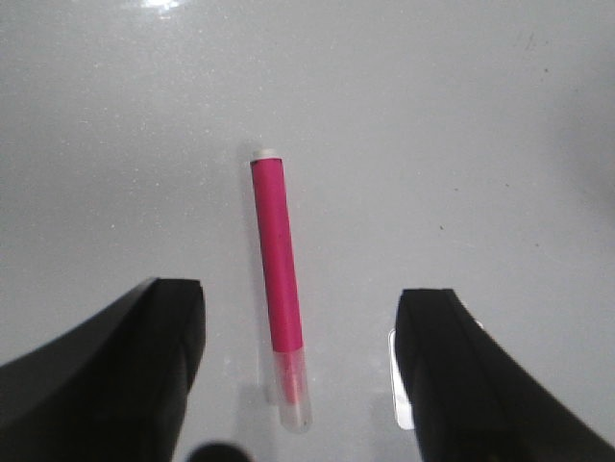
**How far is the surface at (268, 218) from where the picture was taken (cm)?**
About 22.7 cm.

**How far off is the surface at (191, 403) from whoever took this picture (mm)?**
About 231 mm.

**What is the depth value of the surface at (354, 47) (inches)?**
About 9.8 in.

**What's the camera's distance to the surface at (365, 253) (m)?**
About 0.246 m.

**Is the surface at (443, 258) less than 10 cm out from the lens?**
No.

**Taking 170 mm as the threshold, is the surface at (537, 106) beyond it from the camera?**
Yes.

